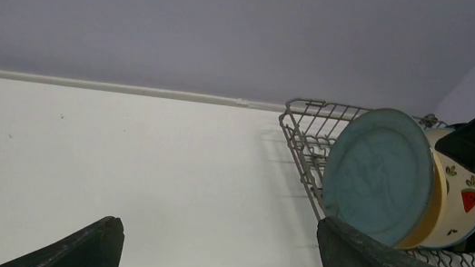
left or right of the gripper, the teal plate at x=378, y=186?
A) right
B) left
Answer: A) right
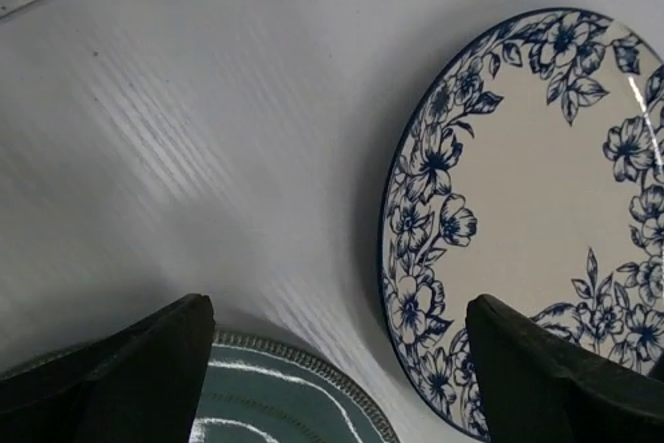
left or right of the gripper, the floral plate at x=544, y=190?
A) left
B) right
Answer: B) right
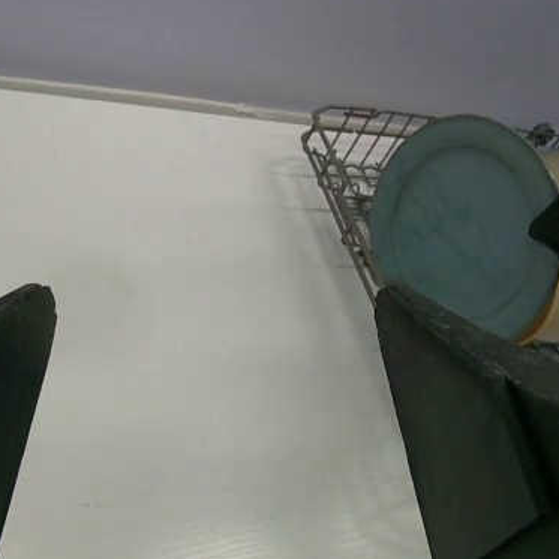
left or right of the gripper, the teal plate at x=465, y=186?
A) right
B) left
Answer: A) right
